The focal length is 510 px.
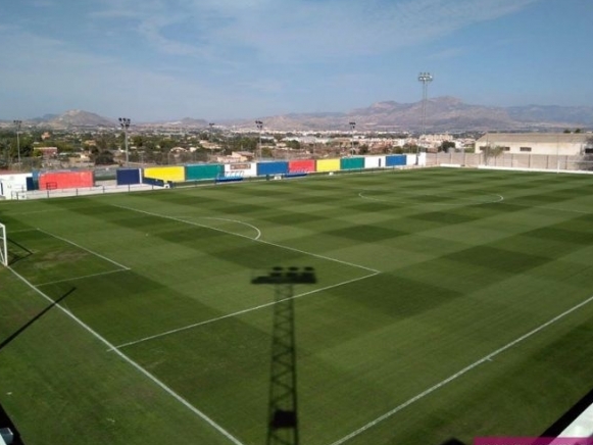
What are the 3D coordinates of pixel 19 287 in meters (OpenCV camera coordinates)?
(-11.30, 2.64, 20.89)

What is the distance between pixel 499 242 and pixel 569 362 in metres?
14.7

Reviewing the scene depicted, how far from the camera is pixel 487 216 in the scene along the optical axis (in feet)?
118

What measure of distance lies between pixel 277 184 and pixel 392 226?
26.3 meters

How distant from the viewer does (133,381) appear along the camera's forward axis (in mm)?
13220

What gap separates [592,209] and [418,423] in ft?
114

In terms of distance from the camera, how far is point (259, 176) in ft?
212

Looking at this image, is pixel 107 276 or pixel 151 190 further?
pixel 151 190

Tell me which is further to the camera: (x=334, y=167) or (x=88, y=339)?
(x=334, y=167)

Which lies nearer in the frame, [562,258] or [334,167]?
[562,258]

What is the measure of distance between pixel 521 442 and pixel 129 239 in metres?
23.8

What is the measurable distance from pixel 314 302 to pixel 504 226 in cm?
1896

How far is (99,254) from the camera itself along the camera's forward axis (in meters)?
25.9

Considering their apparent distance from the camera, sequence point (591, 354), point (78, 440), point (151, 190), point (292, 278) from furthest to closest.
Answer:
point (151, 190), point (292, 278), point (591, 354), point (78, 440)

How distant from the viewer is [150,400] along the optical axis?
12.3m

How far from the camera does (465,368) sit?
540 inches

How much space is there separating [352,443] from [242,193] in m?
39.7

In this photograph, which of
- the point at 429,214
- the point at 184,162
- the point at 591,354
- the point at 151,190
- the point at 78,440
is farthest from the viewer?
the point at 184,162

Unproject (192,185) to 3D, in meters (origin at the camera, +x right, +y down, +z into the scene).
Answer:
(-11.74, -4.21, 57.25)

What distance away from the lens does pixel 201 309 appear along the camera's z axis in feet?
59.4

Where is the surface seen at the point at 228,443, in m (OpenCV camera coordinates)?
(-1.43, 4.62, 10.71)

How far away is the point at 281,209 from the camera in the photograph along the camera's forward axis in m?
39.0

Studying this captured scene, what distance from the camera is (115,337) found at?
1586 centimetres
